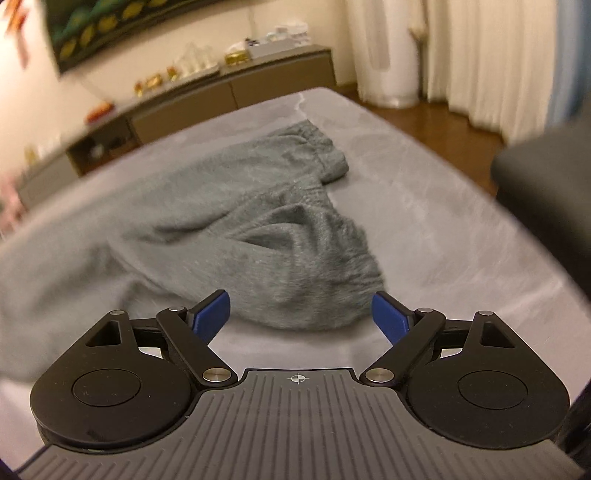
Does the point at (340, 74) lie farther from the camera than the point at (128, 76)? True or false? True
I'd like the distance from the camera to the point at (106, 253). 279 millimeters
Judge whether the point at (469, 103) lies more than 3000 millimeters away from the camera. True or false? False
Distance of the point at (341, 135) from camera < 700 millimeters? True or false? True
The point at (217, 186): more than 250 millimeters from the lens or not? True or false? True
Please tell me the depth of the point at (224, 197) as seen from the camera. 315 millimeters
